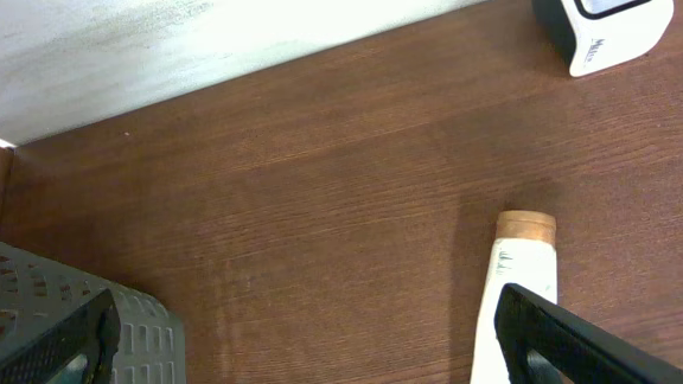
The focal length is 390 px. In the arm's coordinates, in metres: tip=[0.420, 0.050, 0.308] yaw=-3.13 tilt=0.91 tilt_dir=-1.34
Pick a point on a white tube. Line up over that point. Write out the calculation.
White tube: pixel (523, 257)
Where the gripper would land: (393, 335)
Error right in the image ≈ 0.119 m
Error up in the image ≈ 0.062 m
Image right, in the arm's axes = (cos(yaw), sin(yaw)) = (cos(-3.13), sin(-3.13)) = (-1.000, -0.012)
Image up, in the arm's axes = (-sin(yaw), cos(yaw)) = (0.012, -1.000)
Move = error right × image right + error up × image up = 0.119 × (-1.000, -0.012) + 0.062 × (0.012, -1.000) = (-0.118, -0.063) m
Target = tip + move = (0.420, 0.050) + (-0.118, -0.063) = (0.302, -0.013) m
Distance to move = √((-0.118)² + (-0.063)²) = 0.134 m
Lined up already (within 0.02 m)? 0.134 ≥ 0.02, so no
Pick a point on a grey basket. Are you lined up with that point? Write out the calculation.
Grey basket: pixel (25, 288)
Where the gripper would land: (393, 335)
Error right in the image ≈ -0.202 m
Error up in the image ≈ 0.021 m
Image right, in the arm's axes = (cos(yaw), sin(yaw)) = (cos(-3.13), sin(-3.13)) = (-1.000, -0.012)
Image up, in the arm's axes = (-sin(yaw), cos(yaw)) = (0.012, -1.000)
Move = error right × image right + error up × image up = -0.202 × (-1.000, -0.012) + 0.021 × (0.012, -1.000) = (0.202, -0.019) m
Target = tip + move = (0.420, 0.050) + (0.202, -0.019) = (0.622, 0.031) m
Distance to move = √(0.202² + (-0.019)²) = 0.203 m
Lined up (within 0.02 m)? 0.203 ≥ 0.02, so no
